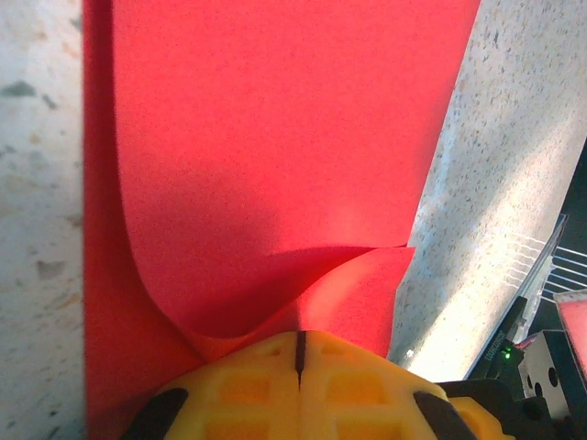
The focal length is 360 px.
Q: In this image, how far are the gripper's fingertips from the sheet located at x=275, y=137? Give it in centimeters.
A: About 5.6 centimeters straight-line.
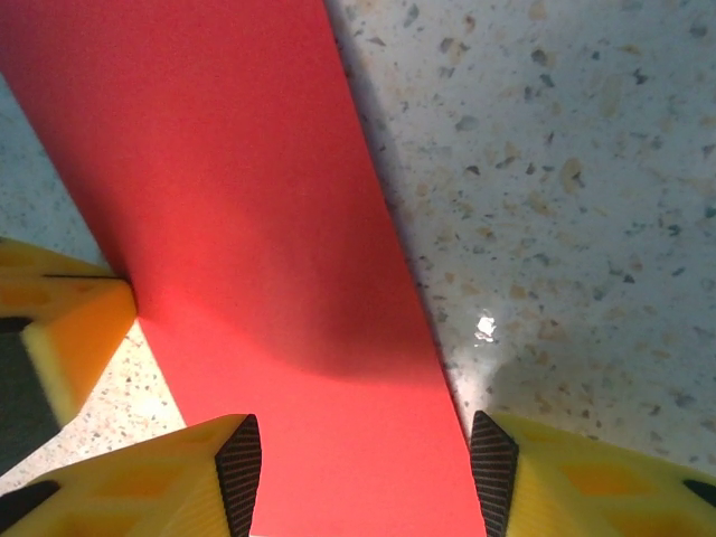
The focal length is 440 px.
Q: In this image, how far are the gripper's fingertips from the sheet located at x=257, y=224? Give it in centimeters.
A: About 5.5 centimeters straight-line.
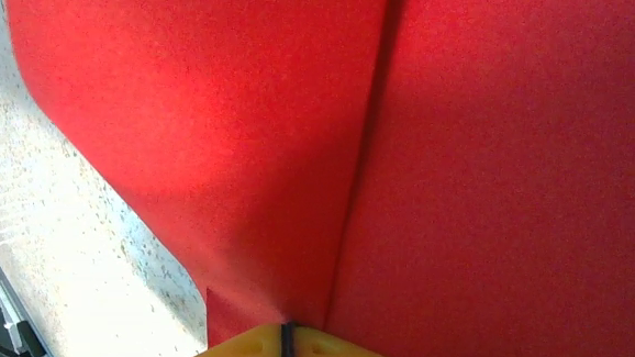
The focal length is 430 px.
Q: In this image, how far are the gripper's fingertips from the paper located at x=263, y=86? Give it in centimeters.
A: About 5.6 centimeters straight-line.
